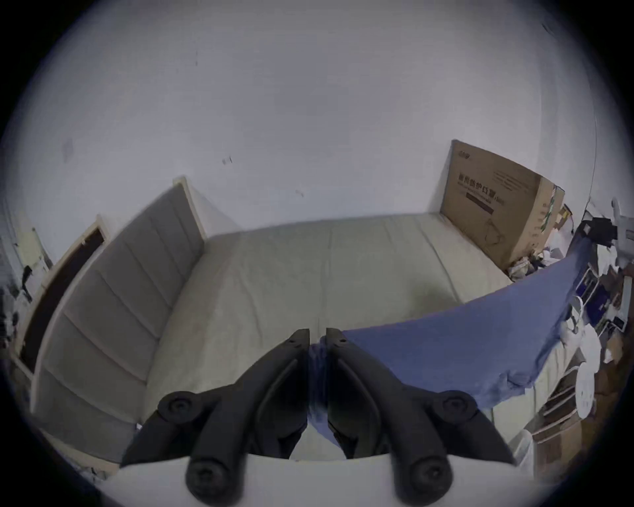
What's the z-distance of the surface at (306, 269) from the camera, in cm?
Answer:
Roughly 71.8 cm
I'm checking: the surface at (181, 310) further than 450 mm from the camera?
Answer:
Yes
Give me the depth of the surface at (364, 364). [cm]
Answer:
Roughly 7.1 cm
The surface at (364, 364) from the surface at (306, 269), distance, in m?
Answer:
Roughly 0.650 m
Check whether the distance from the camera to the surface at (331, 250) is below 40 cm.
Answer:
No
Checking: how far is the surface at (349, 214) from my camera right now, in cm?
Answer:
Roughly 103.7 cm
